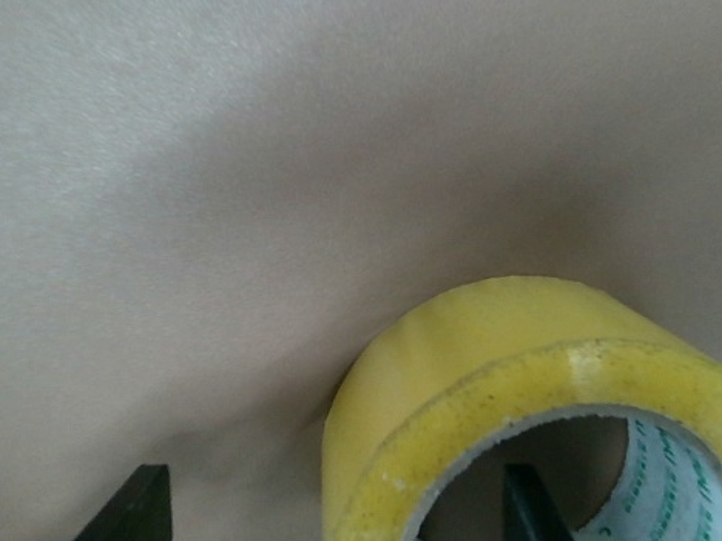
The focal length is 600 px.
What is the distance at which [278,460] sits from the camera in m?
0.17

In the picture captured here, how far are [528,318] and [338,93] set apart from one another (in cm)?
6.8

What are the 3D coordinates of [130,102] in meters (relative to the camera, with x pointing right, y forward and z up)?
(-0.052, 0.136, 0.038)

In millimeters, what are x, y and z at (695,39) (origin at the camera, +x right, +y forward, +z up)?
(83, 144, 57)

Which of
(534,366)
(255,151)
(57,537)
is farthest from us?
(57,537)

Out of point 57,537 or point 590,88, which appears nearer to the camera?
point 590,88

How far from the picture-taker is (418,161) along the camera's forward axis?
14.5 centimetres

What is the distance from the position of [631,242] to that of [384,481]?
0.09 metres

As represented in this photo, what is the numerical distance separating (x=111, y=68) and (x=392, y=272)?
8.1 centimetres

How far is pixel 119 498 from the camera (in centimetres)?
13.4

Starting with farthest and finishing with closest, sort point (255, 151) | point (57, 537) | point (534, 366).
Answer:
point (57, 537) → point (255, 151) → point (534, 366)

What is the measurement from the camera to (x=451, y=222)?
0.15 meters

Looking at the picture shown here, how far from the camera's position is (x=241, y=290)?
0.492 ft

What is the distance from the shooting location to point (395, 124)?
5.61 inches

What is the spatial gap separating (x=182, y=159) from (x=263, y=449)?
0.08 meters

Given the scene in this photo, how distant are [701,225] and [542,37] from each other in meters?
0.07

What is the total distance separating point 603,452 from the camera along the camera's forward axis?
179 millimetres

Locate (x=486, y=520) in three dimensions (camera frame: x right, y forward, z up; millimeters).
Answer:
(38, 182, -76)

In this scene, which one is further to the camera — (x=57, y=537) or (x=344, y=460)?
(x=57, y=537)

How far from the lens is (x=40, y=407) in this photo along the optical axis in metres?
0.15

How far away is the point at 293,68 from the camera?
5.39 inches

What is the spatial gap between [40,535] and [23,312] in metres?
0.06
